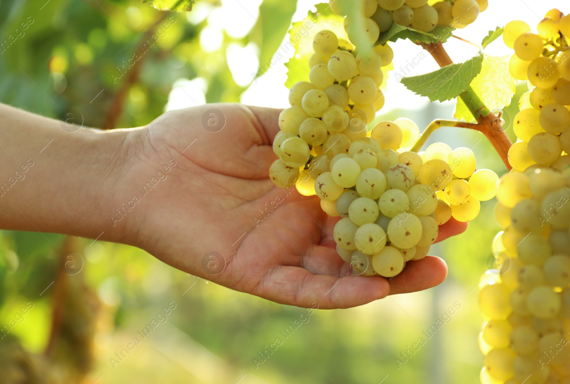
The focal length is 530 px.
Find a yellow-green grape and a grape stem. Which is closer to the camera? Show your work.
Yellow-green grape: at (495, 302), depth ≈ 22.4 cm
Grape stem: at (475, 107), depth ≈ 26.0 cm
Compare the depths: 22.4 < 26.0
Answer: yellow-green grape
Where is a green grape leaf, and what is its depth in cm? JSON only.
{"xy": [445, 80], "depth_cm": 24.8}
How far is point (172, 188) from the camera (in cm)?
37.1
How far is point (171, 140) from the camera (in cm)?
38.8
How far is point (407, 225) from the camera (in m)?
0.243
